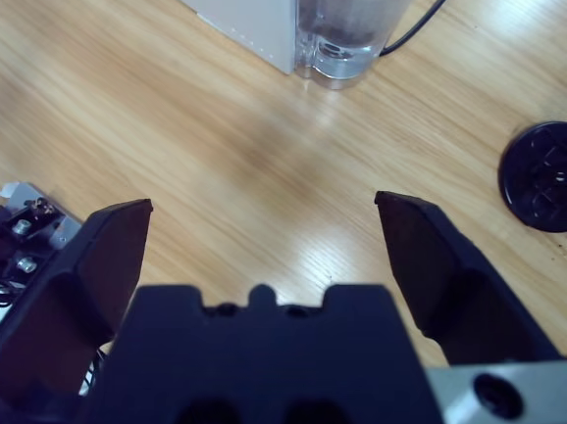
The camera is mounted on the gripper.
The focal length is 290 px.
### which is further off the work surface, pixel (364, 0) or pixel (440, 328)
Pixel (440, 328).

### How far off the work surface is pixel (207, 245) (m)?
0.000 m.

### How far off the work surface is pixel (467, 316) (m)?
0.236 m.

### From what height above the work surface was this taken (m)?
0.318 m.

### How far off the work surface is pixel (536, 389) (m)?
0.269 m.

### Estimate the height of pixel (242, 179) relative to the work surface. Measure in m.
0.000 m.

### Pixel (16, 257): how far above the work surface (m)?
0.045 m.

